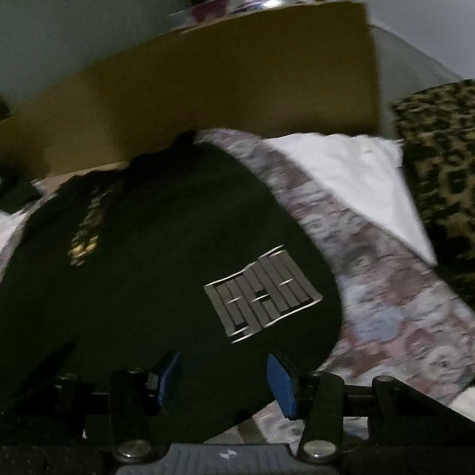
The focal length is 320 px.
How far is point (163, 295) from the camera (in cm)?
30.5
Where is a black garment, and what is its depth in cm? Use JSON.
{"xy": [192, 217], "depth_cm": 34.9}
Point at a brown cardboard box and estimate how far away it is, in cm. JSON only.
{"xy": [281, 72], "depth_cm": 34.9}
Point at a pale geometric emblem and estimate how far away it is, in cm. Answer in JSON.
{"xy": [269, 289], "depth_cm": 27.3}
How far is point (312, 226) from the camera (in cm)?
30.1
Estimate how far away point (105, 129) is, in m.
0.54
